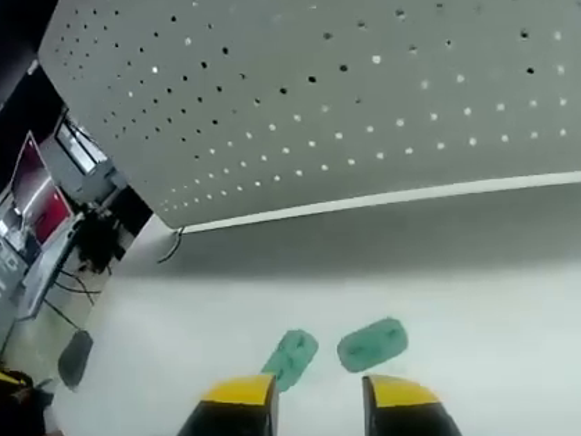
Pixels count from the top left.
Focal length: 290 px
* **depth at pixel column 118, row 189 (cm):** 244.7
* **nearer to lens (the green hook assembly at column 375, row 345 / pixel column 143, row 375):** green hook assembly at column 375, row 345
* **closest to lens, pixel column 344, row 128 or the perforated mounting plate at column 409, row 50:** perforated mounting plate at column 409, row 50
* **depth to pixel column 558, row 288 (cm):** 12.1
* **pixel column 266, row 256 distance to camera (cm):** 28.8
